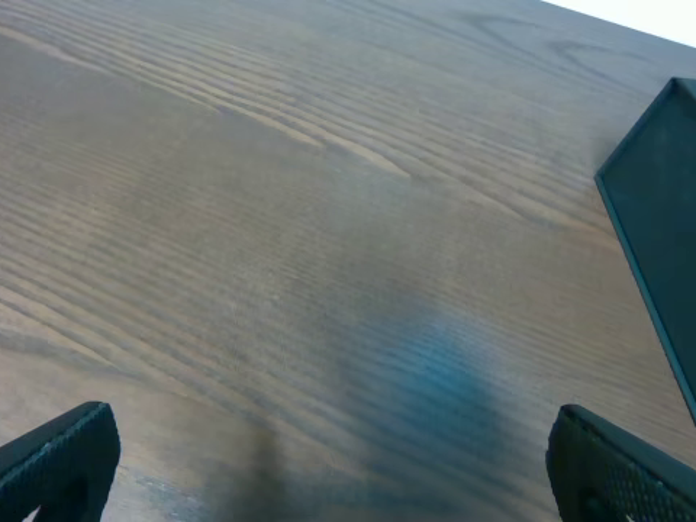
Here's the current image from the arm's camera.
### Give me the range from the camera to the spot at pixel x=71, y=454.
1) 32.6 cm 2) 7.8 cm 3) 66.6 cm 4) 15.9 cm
2) 7.8 cm

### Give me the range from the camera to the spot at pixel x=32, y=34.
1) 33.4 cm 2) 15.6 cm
1) 33.4 cm

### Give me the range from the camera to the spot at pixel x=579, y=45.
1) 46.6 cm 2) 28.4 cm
1) 46.6 cm

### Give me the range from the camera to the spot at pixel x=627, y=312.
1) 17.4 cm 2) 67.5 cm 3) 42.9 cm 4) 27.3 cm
4) 27.3 cm

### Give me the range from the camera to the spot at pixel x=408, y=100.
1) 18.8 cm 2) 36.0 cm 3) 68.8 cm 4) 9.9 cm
2) 36.0 cm

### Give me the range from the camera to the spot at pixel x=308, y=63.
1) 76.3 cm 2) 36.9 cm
2) 36.9 cm

